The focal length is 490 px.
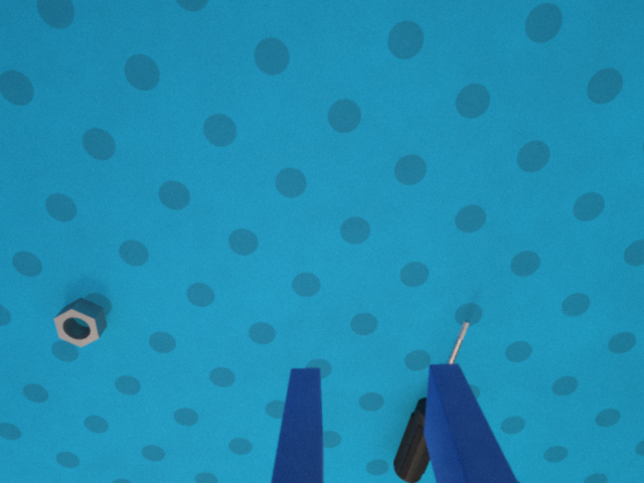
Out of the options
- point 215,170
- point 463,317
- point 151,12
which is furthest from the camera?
point 463,317

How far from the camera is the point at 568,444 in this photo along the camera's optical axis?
0.909ft

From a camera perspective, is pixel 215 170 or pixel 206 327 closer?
pixel 215 170

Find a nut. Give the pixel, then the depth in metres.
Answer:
[74, 328], 0.239 metres

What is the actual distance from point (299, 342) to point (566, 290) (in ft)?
0.433

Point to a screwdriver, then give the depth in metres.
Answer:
(413, 437), 0.256 metres

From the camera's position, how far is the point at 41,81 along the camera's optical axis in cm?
19.2

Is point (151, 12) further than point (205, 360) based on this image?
No

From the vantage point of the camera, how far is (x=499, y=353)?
0.817 feet

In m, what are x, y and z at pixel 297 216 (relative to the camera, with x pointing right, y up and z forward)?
(-0.011, 0.011, 0.217)

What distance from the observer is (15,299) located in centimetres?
23.7

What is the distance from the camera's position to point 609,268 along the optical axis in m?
0.227

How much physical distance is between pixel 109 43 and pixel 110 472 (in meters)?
0.241

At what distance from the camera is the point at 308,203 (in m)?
0.214

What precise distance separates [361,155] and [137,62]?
96 millimetres

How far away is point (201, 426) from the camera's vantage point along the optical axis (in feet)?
0.895

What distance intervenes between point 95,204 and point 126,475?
0.174m

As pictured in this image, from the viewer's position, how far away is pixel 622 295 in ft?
0.766

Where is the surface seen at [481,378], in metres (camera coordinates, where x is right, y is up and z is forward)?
(0.084, -0.072, 0.256)
